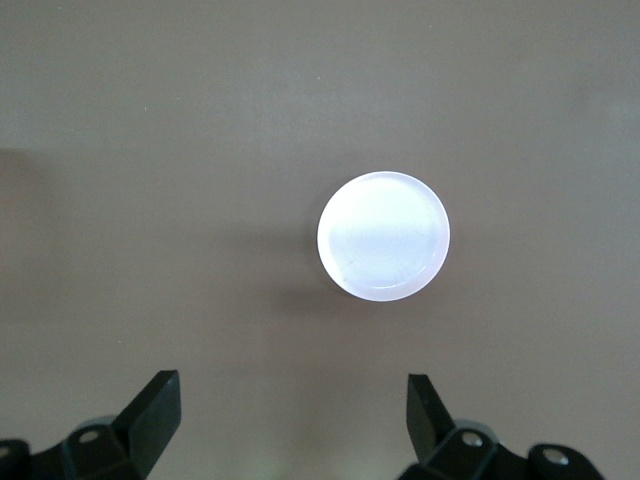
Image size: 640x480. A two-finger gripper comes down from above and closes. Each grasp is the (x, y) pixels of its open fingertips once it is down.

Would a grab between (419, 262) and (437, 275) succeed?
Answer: Yes

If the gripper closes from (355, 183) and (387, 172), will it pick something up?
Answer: No

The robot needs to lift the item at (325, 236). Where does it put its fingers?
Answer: [[369, 194], [373, 160]]

